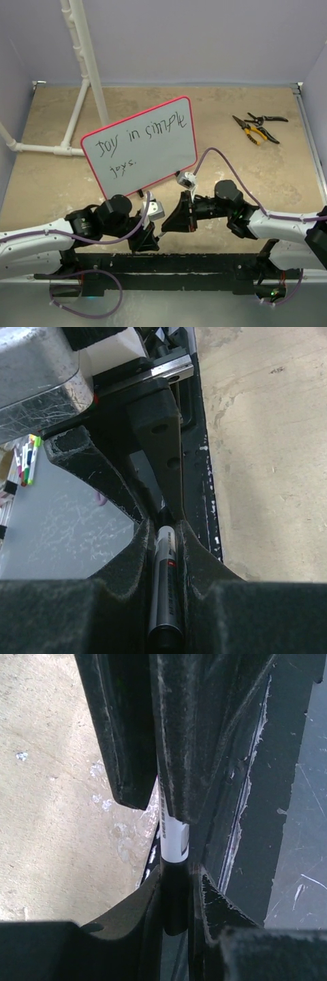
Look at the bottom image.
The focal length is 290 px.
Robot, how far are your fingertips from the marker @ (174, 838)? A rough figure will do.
5 cm

